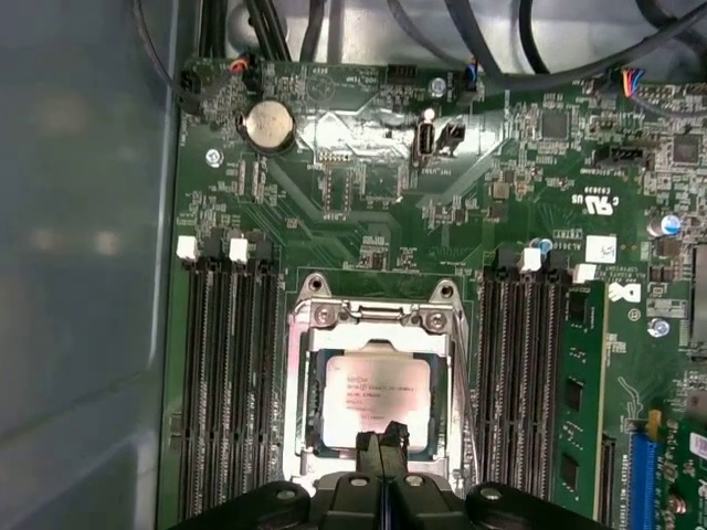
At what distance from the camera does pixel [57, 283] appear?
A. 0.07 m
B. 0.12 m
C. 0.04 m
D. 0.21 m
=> B
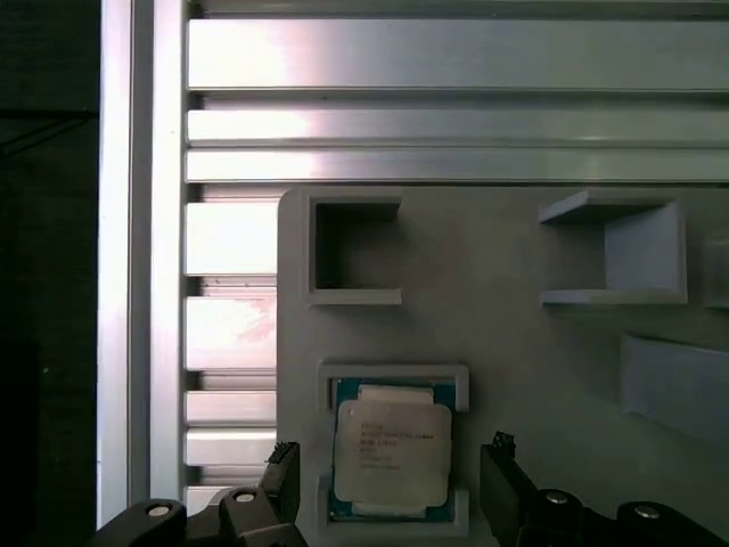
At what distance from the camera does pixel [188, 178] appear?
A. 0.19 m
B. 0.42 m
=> A
